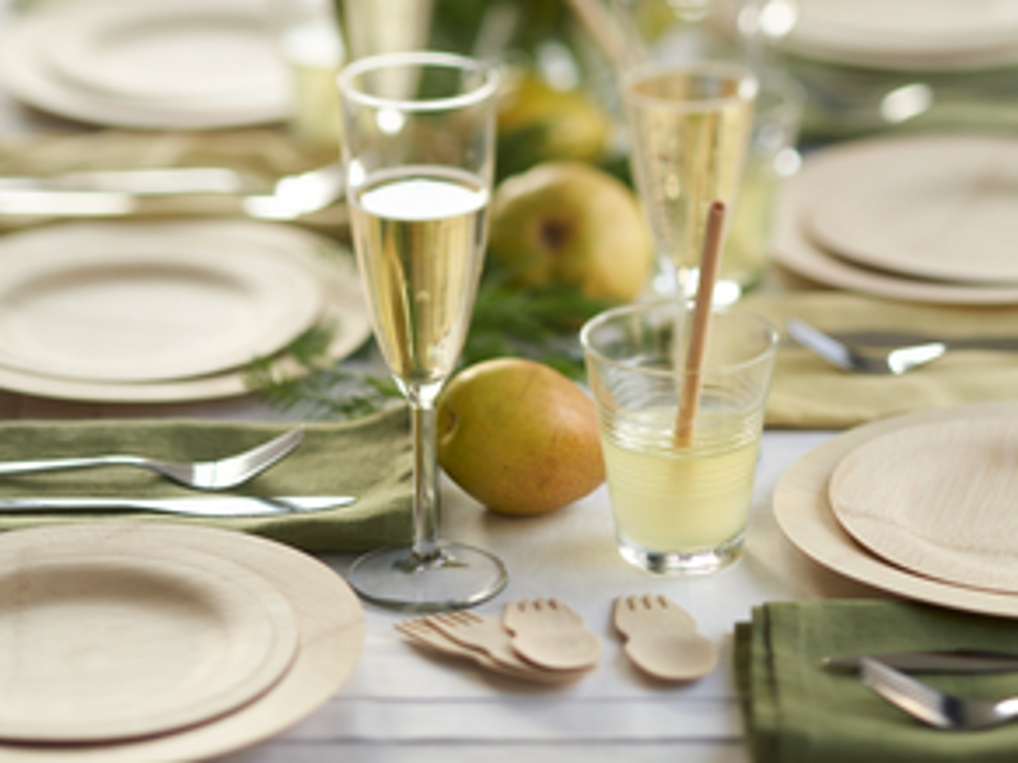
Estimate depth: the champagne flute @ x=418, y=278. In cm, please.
111.4 cm
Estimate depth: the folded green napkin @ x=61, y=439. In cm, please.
124.9 cm
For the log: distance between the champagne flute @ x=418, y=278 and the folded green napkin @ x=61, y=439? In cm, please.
22.6 cm
